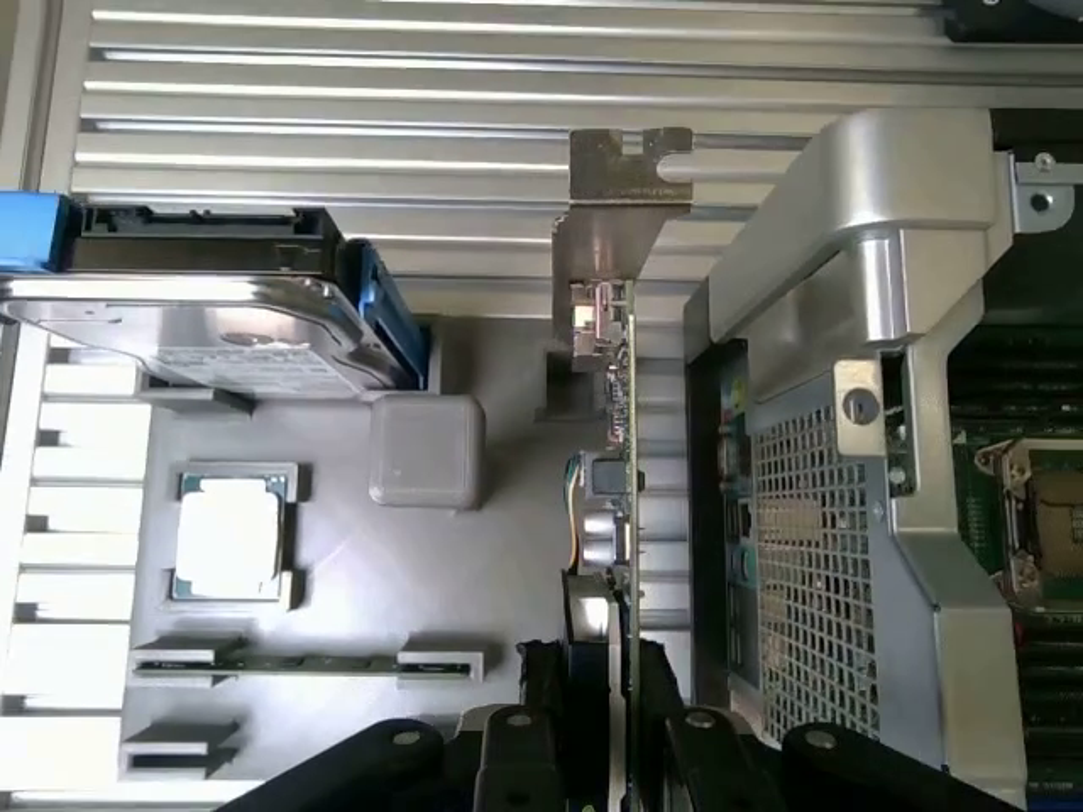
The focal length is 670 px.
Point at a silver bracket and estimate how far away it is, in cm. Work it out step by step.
Pixel: (1043, 185)
Edges: (1047, 153), (1047, 230)
Apparent span = 230 − 153 = 77 px
True span ≈ 1.9 cm
Distance from the camera = focal length × true span ÷ apparent span = 670 × 1.9 ÷ 77 = 16.5 cm
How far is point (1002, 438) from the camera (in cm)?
30.1
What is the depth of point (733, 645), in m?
0.284
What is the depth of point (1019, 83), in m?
0.353
